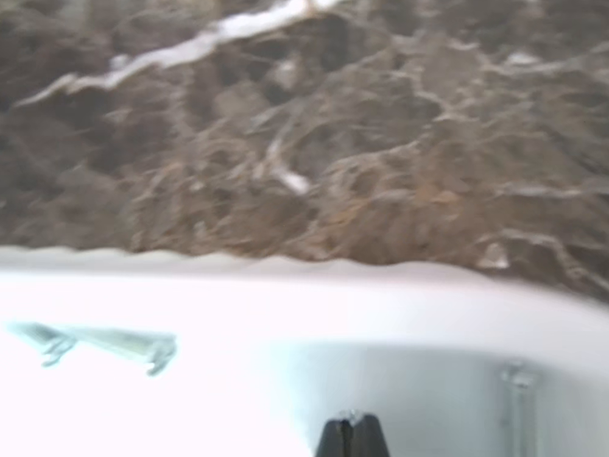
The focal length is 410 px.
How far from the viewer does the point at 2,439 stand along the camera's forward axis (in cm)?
13.9

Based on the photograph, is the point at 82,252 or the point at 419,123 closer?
the point at 419,123

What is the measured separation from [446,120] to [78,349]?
0.121 metres

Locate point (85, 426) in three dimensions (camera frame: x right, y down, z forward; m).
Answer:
(-0.064, 0.054, 0.131)

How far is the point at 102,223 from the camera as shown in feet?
0.417

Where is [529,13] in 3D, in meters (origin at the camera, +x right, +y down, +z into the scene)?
(0.053, -0.047, 0.090)

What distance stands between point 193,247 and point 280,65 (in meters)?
0.053

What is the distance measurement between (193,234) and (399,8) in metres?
0.078

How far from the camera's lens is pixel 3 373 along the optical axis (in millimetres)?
137

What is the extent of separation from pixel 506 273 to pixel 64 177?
0.127m

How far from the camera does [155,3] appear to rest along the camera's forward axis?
0.378 ft

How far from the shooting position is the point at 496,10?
9.2 centimetres

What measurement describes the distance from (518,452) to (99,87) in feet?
0.476

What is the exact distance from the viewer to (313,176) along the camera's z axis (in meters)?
0.108

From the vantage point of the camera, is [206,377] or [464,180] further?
[206,377]

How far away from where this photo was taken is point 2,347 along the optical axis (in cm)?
13.7

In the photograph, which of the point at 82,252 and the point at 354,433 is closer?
the point at 354,433

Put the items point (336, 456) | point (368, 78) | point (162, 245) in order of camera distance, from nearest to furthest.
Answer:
1. point (336, 456)
2. point (368, 78)
3. point (162, 245)

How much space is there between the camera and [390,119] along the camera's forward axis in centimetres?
10.1

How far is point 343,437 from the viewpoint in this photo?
3.43 inches

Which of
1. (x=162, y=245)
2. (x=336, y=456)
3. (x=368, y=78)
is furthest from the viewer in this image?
(x=162, y=245)

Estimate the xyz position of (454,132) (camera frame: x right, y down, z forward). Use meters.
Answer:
(0.037, -0.022, 0.098)
